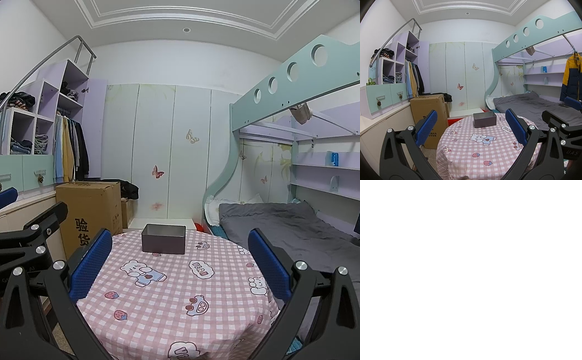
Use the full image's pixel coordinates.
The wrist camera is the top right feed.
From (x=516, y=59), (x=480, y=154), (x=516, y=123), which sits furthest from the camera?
(x=516, y=59)

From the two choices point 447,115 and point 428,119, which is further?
point 447,115

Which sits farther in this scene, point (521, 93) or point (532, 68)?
point (521, 93)

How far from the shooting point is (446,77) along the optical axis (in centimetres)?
165.3

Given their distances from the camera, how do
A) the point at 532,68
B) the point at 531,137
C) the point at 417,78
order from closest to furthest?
the point at 531,137 < the point at 417,78 < the point at 532,68

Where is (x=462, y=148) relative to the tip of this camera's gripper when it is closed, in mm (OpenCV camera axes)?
(-40, 249, 179)

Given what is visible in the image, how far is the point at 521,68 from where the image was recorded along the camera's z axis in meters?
1.931

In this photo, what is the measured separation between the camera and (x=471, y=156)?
25.5 cm

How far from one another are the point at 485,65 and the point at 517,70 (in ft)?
2.875

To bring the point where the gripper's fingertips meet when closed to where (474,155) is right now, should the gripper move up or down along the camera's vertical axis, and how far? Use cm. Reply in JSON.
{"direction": "down", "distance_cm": 24.8}

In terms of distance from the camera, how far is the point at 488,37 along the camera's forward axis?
178.9cm

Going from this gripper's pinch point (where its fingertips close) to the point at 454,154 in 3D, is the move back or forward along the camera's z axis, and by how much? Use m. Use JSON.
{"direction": "forward", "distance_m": 0.134}

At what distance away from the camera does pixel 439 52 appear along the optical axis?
1.603m

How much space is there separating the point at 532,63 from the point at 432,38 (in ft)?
7.863

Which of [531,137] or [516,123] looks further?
[516,123]

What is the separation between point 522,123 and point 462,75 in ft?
5.470

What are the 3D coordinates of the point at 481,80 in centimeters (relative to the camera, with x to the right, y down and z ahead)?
(21.4, -10.4, 177.6)

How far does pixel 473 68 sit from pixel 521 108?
1185mm

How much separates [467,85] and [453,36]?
1140 millimetres

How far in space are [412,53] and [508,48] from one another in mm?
1652

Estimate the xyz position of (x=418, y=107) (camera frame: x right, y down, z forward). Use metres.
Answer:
(-0.678, 0.282, 0.913)

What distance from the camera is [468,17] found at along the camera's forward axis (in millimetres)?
1652

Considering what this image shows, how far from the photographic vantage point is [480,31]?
1.753 meters

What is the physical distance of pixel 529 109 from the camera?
39.29 inches

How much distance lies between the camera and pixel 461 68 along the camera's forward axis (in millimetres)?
1696

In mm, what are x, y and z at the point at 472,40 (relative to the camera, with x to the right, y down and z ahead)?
(19, -1002, 1726)

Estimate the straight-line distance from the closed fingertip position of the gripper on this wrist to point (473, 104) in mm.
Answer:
1685
